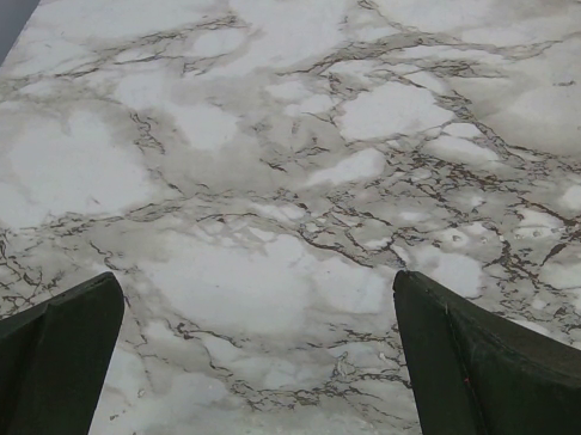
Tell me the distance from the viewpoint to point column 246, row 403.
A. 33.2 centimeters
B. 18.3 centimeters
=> B. 18.3 centimeters
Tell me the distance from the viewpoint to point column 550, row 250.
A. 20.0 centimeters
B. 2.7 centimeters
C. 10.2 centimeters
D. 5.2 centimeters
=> A. 20.0 centimeters
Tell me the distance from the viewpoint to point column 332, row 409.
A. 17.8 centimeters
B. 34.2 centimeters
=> A. 17.8 centimeters
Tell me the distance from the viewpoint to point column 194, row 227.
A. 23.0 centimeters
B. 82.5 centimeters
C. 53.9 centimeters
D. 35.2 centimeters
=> A. 23.0 centimeters
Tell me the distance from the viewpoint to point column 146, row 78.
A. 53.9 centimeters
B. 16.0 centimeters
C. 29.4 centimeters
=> C. 29.4 centimeters
